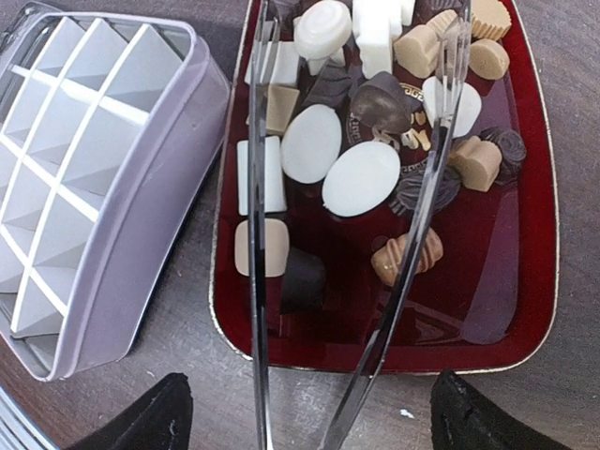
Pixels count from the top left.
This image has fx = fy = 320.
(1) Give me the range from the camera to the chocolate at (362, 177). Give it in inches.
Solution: The depth is 5.5 in.
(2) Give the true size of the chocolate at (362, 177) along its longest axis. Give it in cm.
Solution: 4.0 cm.
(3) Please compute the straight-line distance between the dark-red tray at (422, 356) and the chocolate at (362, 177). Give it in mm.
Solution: Best guess: 89 mm.
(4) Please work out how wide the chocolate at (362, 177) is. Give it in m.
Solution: About 0.028 m across.
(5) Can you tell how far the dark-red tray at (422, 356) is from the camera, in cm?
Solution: 13.5 cm.
